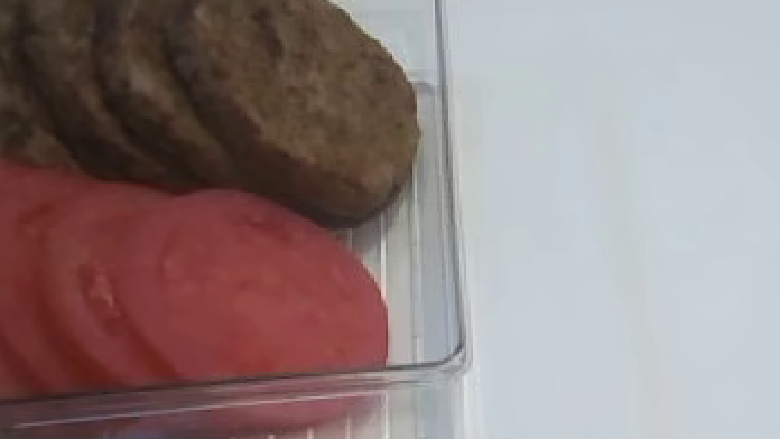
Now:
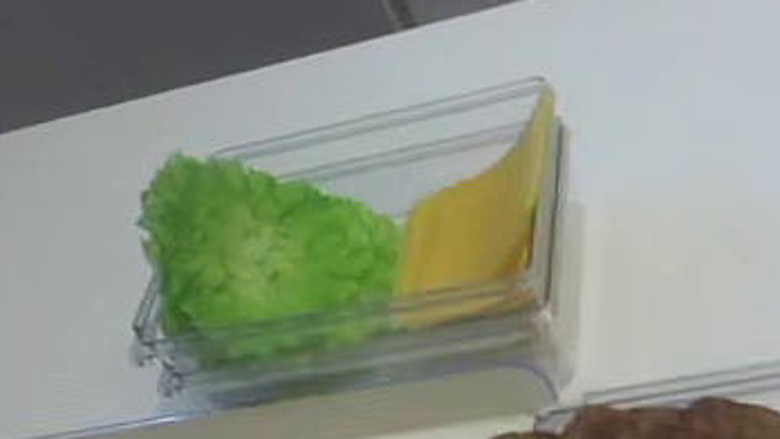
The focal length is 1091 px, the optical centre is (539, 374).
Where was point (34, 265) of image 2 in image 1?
out of view
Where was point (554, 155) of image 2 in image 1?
out of view
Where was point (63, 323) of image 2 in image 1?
out of view
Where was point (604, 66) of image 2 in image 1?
out of view
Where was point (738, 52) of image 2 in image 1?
out of view
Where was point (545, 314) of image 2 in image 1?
out of view
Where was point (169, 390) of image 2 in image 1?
out of view
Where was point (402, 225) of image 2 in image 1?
out of view
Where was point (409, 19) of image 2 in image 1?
out of view
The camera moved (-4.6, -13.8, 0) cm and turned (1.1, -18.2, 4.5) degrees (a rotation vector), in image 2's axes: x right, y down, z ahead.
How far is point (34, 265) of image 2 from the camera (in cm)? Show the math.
In image 1: out of view, so can't triangulate
Estimated depth ≈ 69.8 cm
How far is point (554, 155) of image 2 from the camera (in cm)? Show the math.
In image 1: out of view, so can't triangulate
Estimated depth ≈ 49.8 cm
